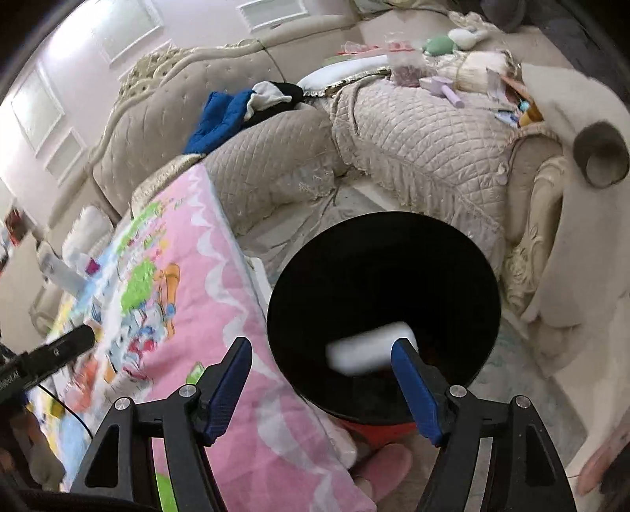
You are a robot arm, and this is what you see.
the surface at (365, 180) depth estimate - 107 cm
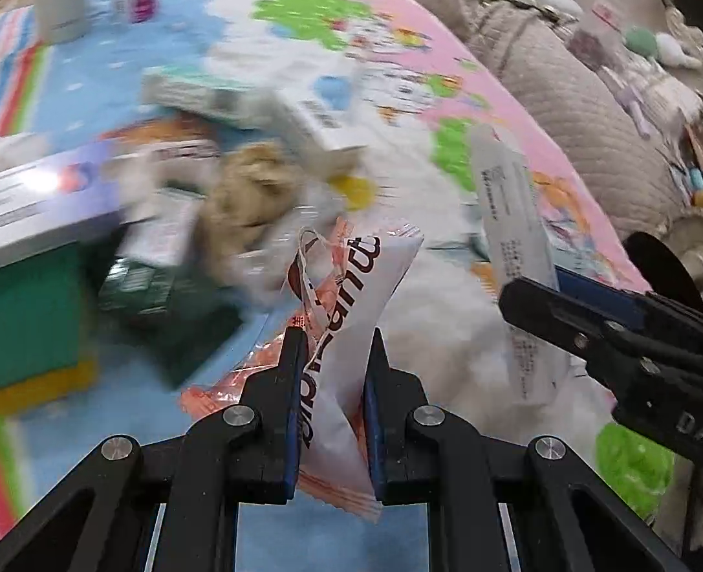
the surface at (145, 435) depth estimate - 15 cm
